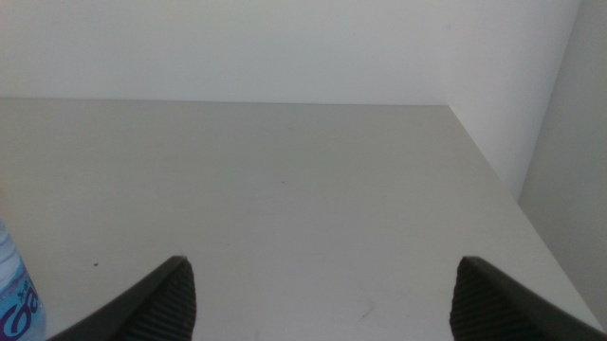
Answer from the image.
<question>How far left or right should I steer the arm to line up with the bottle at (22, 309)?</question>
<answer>left 16.7 cm</answer>
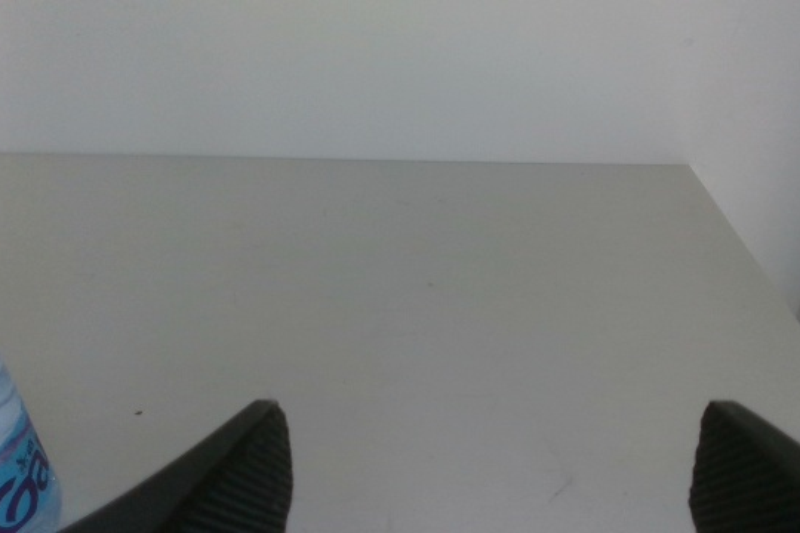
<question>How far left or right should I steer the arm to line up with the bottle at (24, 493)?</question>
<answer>left 16.7 cm</answer>
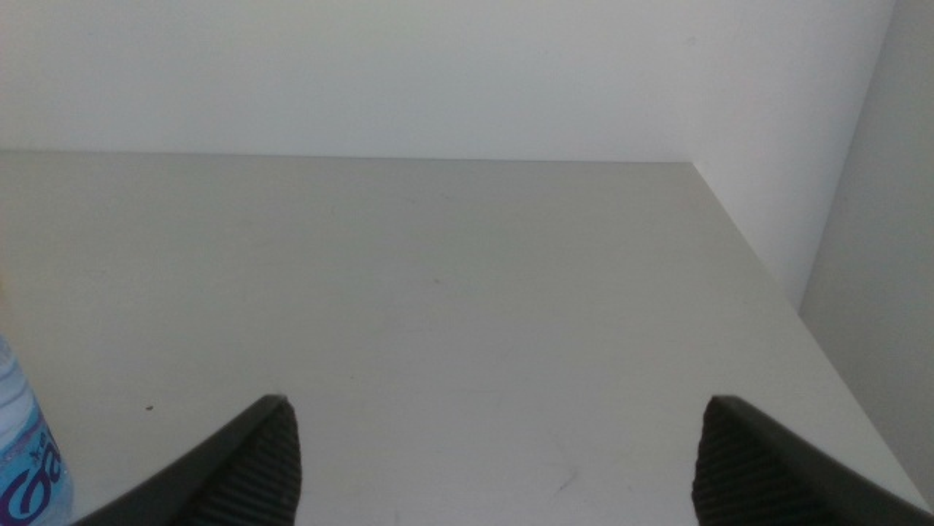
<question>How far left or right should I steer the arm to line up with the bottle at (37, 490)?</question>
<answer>left 16.7 cm</answer>
